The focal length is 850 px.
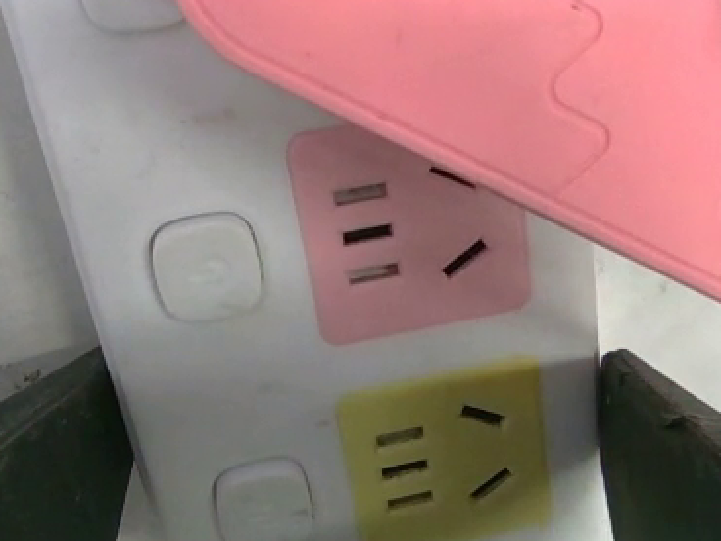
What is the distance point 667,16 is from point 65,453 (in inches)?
3.67

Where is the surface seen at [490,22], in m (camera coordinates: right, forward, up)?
(0.013, 0.083, 0.024)

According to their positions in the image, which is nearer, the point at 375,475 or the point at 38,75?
the point at 38,75

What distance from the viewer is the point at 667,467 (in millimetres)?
106

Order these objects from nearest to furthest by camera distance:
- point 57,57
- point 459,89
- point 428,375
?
point 459,89 → point 57,57 → point 428,375

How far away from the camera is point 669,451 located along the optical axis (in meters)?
0.11

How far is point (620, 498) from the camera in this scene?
12.9cm

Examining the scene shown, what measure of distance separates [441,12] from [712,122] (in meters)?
0.03

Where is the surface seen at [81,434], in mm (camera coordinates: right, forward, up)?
(-40, 122, -23)

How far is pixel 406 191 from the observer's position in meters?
0.12

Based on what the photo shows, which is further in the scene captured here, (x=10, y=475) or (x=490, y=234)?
(x=490, y=234)

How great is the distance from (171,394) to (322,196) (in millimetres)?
37

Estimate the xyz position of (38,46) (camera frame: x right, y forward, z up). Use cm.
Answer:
(-4.0, 10.7, 2.8)

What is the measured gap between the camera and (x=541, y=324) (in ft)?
0.42

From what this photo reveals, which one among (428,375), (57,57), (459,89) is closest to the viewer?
(459,89)

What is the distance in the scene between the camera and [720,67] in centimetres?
8.3

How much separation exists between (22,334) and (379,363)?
0.06m

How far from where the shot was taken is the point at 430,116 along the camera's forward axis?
0.09 meters

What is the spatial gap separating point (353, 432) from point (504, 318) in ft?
0.10

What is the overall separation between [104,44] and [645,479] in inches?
3.65

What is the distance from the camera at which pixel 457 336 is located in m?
0.13

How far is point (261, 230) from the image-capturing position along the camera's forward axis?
0.389ft

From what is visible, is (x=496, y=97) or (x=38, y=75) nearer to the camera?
(x=496, y=97)
